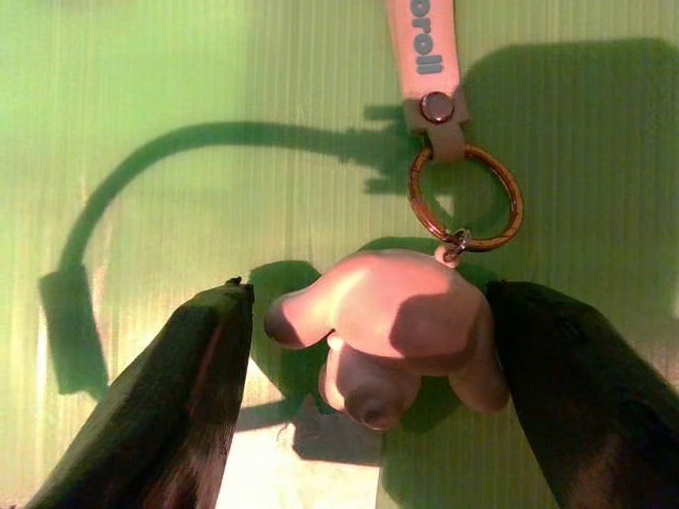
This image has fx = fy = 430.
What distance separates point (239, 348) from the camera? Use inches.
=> 3
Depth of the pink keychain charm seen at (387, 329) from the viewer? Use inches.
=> 3
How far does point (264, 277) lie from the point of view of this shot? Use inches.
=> 4
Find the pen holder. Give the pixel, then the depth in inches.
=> not in this picture
